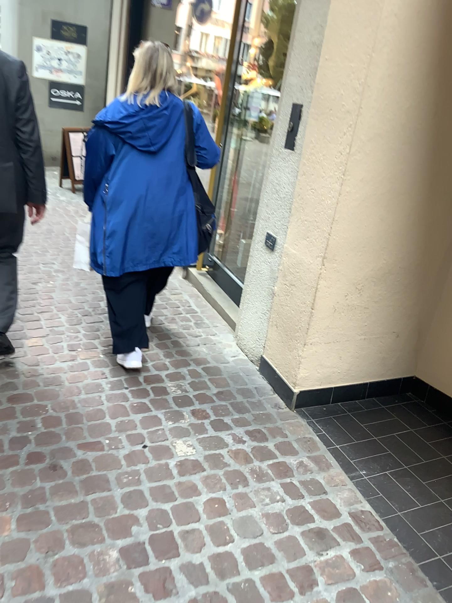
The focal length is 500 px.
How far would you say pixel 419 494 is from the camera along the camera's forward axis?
1.90 m

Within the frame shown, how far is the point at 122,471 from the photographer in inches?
73.3

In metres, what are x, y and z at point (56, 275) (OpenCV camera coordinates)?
(-1.26, -0.14, 3.74)

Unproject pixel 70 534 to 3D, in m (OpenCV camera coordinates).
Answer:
(-0.48, 0.75, 1.56)

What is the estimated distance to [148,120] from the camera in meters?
2.34

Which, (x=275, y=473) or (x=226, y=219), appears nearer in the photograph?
(x=275, y=473)

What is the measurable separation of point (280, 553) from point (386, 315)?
1.23m

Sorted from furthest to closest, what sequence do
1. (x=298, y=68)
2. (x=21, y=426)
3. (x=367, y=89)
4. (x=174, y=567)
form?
(x=298, y=68) > (x=21, y=426) > (x=367, y=89) > (x=174, y=567)

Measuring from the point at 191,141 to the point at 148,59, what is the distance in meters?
0.41

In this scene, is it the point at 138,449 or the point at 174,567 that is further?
the point at 138,449

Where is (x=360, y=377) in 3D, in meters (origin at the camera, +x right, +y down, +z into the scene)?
(0.67, 0.41, 2.51)

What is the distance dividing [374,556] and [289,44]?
2.11 metres

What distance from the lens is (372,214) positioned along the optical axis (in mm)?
2129

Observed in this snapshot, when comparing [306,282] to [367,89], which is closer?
[367,89]

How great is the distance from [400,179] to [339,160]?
10.7 inches

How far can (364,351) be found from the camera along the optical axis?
244cm

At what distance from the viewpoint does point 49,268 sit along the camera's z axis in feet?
12.7

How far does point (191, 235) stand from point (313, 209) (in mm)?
663

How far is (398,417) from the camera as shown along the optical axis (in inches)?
93.7

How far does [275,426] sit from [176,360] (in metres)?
0.73

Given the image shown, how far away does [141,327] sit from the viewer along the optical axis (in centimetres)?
260

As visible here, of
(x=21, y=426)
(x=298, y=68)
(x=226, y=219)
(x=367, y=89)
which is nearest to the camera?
(x=367, y=89)

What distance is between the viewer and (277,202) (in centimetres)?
254
